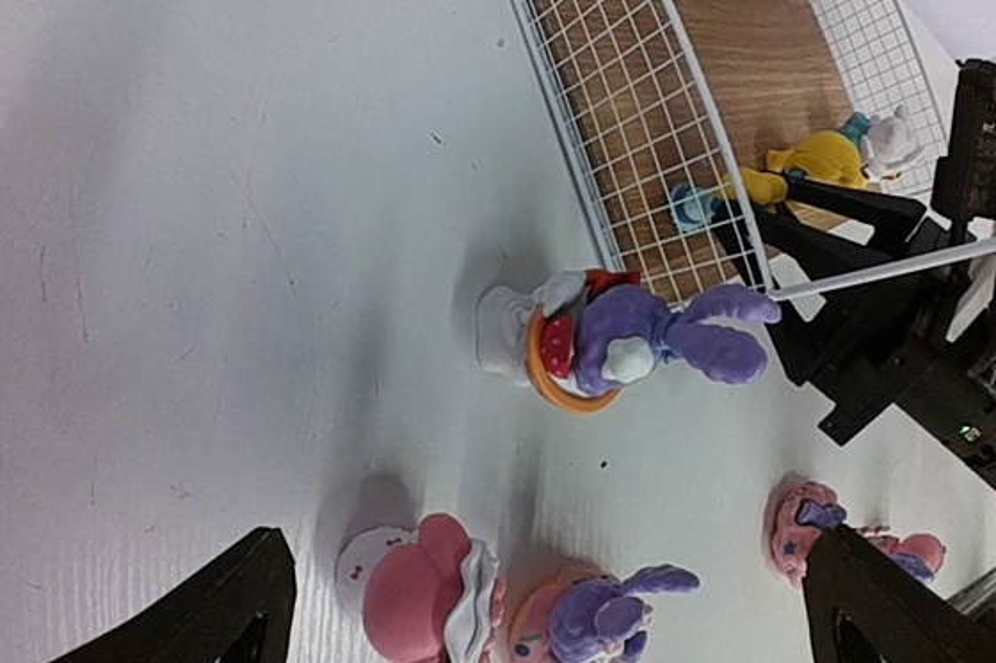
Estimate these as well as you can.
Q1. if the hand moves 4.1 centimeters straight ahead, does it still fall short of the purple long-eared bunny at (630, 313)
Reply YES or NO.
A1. YES.

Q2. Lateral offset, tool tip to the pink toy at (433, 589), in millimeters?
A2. Roughly 33 millimeters left.

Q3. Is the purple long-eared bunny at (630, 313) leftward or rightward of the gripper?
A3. Confirmed: right.

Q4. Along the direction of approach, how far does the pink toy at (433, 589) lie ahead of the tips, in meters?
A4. About 0.04 meters along the axis.

